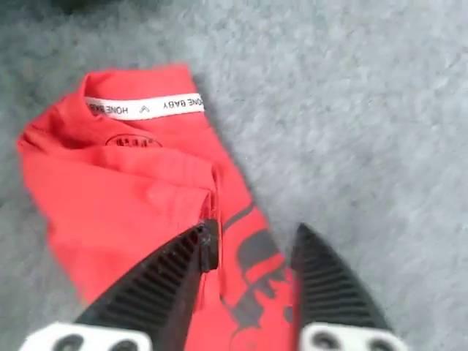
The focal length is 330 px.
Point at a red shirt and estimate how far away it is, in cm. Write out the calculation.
Location: (127, 164)
Opposite edges: (68, 273), (244, 182)
Size in the image = sqrt((244 - 68)**2 + (273 - 182)**2) = 198 px
Real size ~ 12.2 cm
Distance = focal length * real size / size in the image = 330 * 12.2 / 198 = 20.3 cm
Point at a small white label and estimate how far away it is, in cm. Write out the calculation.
Location: (147, 109)
Opposite edges: (90, 109), (203, 105)
Size in the image = sqrt((203 - 90)**2 + (109 - 105)**2) = 113 px
Real size ~ 6.4 cm
Distance = focal length * real size / size in the image = 330 * 6.4 / 113 = 18.7 cm
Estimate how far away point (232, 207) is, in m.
0.21
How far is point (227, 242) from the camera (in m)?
0.21
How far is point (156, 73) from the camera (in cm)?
19.5
